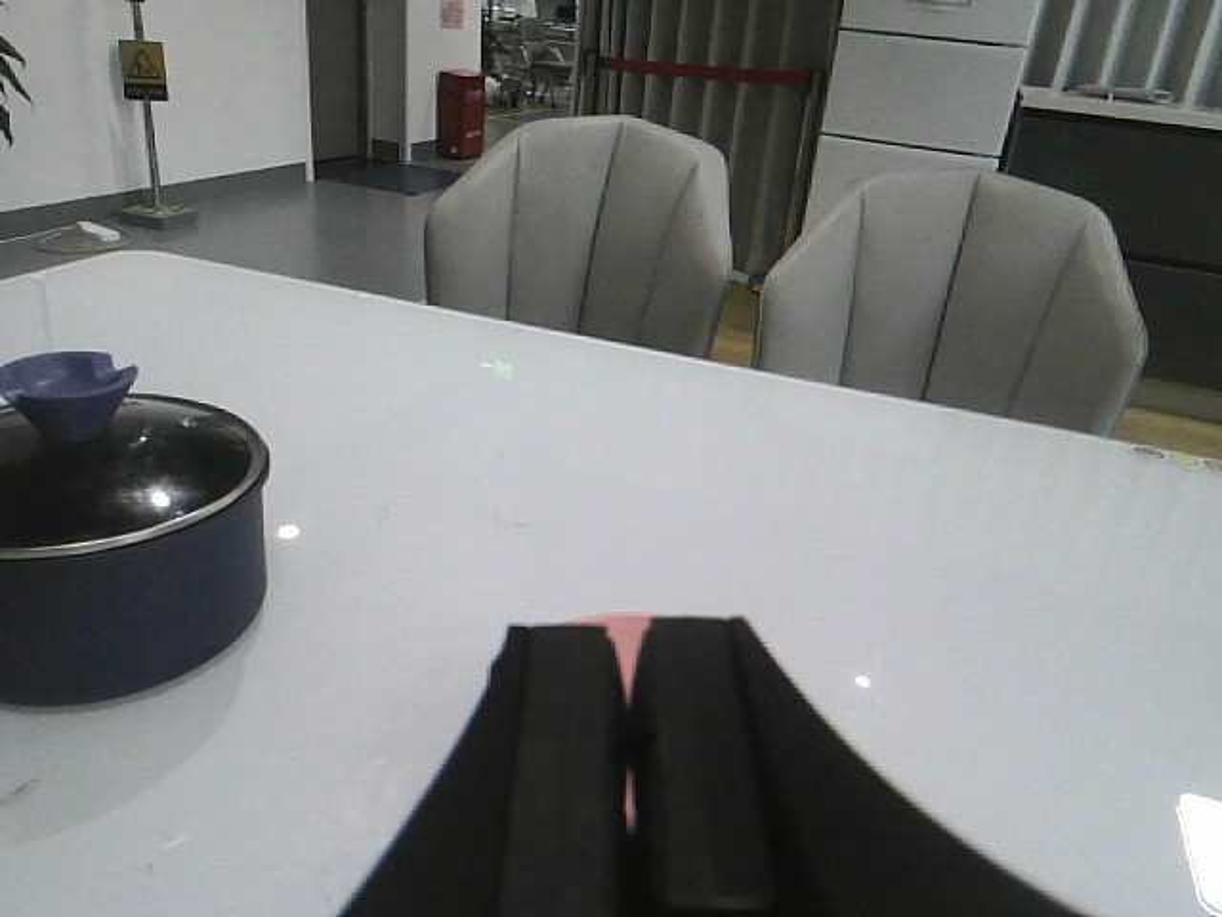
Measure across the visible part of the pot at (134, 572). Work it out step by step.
Real span ≈ 15.5 cm
Opposite edges: (134, 367), (134, 690)
Span in pixels = 690 − 367 = 323 px
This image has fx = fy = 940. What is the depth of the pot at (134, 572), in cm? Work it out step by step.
Distance from the camera = focal length × real span / span in pixels = 940 × 15.5 / 323 = 45.1 cm
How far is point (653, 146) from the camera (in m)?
1.429
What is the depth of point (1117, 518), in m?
0.714
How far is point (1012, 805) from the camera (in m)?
0.438
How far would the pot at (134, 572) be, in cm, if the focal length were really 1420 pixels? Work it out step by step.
Distance from the camera = focal length × real span / span in pixels = 1420 × 15.5 / 323 = 68.1 cm
